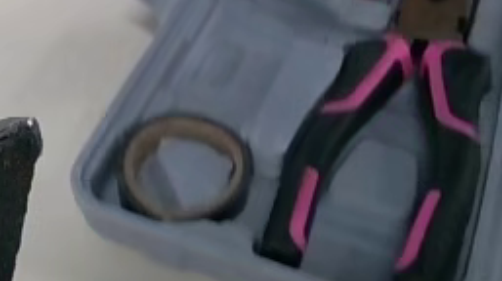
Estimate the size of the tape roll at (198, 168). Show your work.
Actual span: about 4.2 cm
Edges: (120, 168), (252, 168)
Span in pixels = 252 - 120 = 132 px
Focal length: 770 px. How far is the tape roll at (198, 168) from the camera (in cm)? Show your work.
Distance = focal length * actual span / span in pixels = 770 * 4.2 / 132 = 24.5 cm
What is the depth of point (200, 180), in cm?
24.3
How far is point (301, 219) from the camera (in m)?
0.223
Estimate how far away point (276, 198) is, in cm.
23.1
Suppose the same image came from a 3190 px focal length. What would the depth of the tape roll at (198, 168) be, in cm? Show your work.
Distance = focal length * actual span / span in pixels = 3190 * 4.2 / 132 = 101.5 cm
